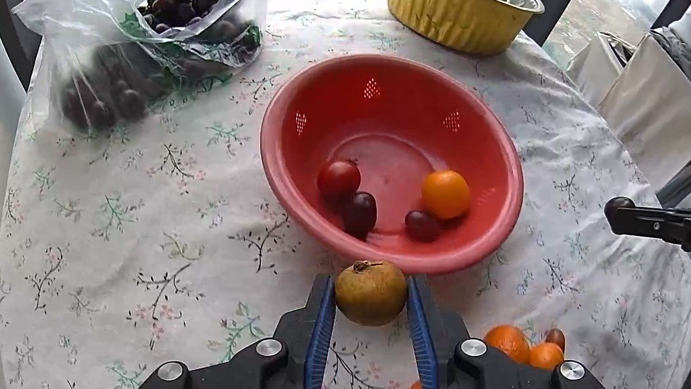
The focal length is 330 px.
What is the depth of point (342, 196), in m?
0.238
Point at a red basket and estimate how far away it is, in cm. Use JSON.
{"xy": [503, 158], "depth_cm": 24.8}
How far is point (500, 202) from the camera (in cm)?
22.7
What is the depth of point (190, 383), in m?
0.064
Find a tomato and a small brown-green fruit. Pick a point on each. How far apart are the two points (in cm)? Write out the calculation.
Tomato: pixel (339, 178), depth ~ 23.6 cm
Small brown-green fruit: pixel (371, 293), depth ~ 10.9 cm
Offset across the image ~ 5.2 cm
Depth offset = 23.6 - 10.9 = 12.7 cm
Distance = sqrt(offset across the image**2 + depth offset**2) = sqrt(5.2**2 + 12.7**2) = 13.7 cm
